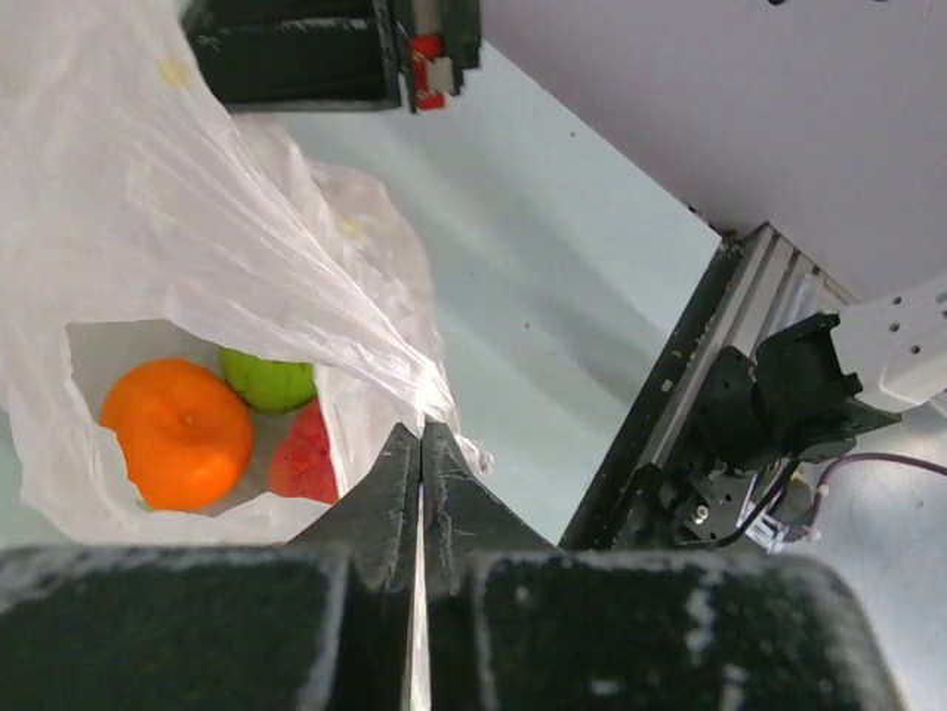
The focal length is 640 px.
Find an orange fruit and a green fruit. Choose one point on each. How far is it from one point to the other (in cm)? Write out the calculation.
Orange fruit: pixel (175, 415), depth ≈ 33.9 cm
Green fruit: pixel (271, 384), depth ≈ 37.8 cm
Offset in the image plane ≈ 4.5 cm
Depth offset = 37.8 - 33.9 = 3.9 cm
Total distance = √(offset in the image plane² + depth offset²) = √(4.5² + 3.9²) = 6.0 cm
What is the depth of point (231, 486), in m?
0.35
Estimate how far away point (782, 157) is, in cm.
67.3
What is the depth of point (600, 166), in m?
0.66
